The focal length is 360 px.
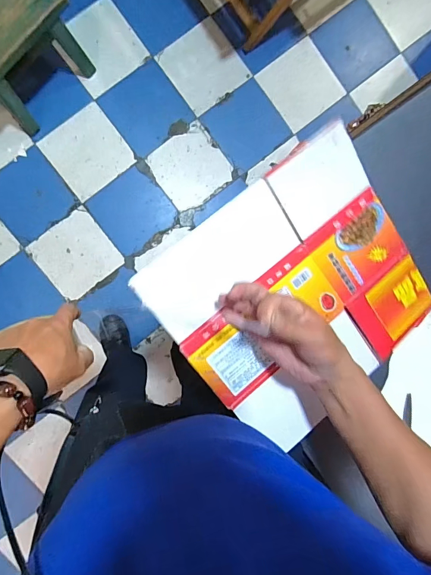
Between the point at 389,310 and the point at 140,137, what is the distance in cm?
102.0

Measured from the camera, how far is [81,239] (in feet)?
3.98

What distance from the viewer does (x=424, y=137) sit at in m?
0.53

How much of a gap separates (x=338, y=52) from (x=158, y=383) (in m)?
1.36

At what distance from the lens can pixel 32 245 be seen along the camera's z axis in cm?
119.1

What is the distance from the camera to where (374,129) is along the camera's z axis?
0.53m

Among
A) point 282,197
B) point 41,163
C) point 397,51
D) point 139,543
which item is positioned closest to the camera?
point 139,543

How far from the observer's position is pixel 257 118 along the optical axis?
126.6 cm

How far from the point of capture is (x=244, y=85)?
4.134 feet

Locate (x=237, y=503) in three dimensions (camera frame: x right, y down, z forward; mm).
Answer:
(15, 146, 247)

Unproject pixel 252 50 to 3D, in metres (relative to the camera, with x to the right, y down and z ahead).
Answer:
(0.130, -0.826, 1.237)

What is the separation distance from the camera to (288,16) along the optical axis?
1244 millimetres

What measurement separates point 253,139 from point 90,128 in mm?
559

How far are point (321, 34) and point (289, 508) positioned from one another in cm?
154.7

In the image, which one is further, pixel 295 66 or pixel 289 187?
pixel 295 66

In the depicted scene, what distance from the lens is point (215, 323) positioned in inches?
17.68

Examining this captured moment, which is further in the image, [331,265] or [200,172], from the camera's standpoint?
[200,172]

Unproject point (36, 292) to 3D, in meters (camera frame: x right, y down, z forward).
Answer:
(-0.602, 0.017, 1.195)

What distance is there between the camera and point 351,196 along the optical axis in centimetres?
48.6

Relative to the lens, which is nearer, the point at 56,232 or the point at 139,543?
the point at 139,543

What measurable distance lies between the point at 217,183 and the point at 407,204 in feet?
2.63

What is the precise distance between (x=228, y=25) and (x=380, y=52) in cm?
56.3

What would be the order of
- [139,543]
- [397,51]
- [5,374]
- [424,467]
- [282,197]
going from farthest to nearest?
[397,51]
[282,197]
[424,467]
[5,374]
[139,543]
